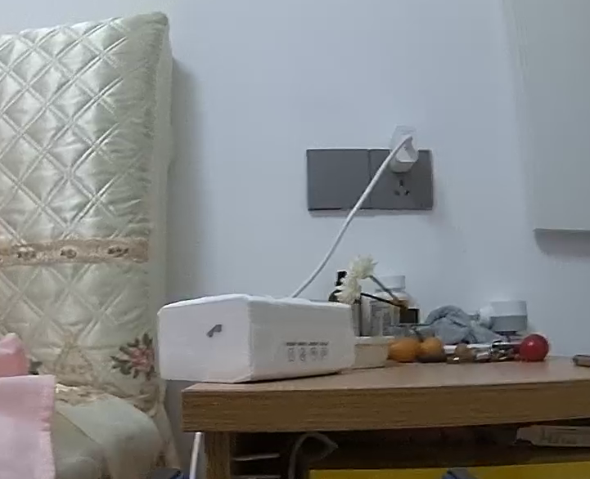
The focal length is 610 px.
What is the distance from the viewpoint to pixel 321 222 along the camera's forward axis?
81.3 cm

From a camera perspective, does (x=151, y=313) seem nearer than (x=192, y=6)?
Yes

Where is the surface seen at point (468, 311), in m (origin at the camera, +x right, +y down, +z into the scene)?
(0.231, 0.093, 0.790)

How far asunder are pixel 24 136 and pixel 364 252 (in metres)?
0.463

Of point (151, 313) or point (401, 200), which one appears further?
point (401, 200)

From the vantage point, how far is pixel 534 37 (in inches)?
32.86

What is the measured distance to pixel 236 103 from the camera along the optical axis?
0.842 m

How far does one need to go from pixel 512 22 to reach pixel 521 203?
281 mm

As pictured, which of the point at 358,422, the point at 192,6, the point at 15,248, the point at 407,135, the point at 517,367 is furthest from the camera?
the point at 192,6

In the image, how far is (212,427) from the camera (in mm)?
337

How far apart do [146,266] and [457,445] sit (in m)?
0.423

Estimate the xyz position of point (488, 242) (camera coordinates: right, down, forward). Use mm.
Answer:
(262, 0, 806)

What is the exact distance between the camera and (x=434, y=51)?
33.52 inches

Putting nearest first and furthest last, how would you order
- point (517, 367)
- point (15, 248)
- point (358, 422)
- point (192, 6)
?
1. point (358, 422)
2. point (517, 367)
3. point (15, 248)
4. point (192, 6)

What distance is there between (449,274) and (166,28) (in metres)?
0.511

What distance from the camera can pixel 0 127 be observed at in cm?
70.5

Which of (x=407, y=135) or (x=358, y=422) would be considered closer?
(x=358, y=422)

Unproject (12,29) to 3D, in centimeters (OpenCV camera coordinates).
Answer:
(-44.8, -34.9, 86.5)

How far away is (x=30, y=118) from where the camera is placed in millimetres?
710

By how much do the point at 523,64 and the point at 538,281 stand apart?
318mm

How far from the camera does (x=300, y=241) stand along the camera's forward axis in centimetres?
81.0

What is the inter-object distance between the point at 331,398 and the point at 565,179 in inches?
24.11

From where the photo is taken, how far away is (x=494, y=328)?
74.4cm
